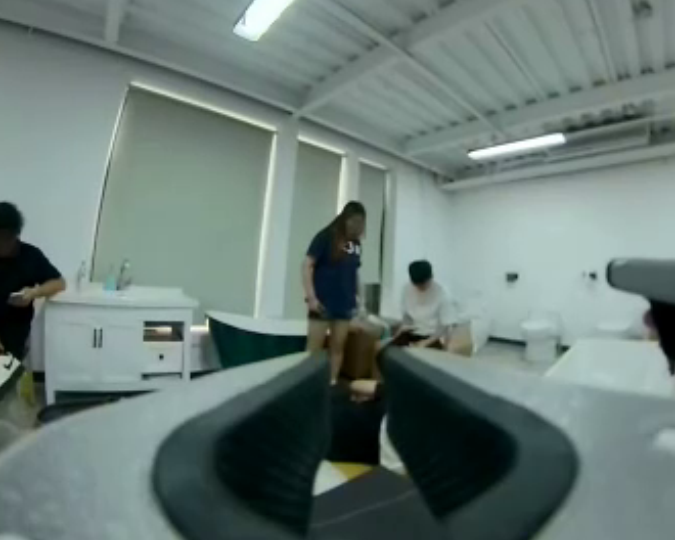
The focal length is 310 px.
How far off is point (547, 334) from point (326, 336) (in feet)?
9.152

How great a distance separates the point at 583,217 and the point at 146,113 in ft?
17.053

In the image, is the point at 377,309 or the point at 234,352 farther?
the point at 377,309

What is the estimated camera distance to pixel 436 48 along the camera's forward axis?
6.472ft

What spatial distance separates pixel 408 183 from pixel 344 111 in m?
1.581

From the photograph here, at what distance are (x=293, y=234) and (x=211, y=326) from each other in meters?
1.367

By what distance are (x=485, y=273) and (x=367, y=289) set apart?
6.255ft

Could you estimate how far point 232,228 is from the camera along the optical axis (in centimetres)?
293.4

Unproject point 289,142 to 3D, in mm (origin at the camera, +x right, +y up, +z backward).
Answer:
(-534, 1371, -3120)

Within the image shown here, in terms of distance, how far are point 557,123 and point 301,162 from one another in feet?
10.306

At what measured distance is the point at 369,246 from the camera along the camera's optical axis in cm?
412.8

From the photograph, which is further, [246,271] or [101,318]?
[246,271]

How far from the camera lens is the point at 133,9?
1.550 meters

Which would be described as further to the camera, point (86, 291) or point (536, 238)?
point (536, 238)

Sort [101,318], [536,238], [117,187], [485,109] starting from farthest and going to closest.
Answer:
[536,238]
[485,109]
[117,187]
[101,318]

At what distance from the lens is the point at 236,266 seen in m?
3.002

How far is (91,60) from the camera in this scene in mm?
1826

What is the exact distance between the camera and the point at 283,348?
7.968 feet

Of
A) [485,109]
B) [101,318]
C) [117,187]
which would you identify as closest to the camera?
[101,318]

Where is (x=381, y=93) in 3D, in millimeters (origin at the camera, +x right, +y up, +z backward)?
(447, 1777, -2753)

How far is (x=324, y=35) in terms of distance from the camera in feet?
6.388

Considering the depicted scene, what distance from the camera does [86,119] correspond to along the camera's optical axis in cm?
193.3

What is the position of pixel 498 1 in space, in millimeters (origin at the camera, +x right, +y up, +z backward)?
(955, 1526, -1230)
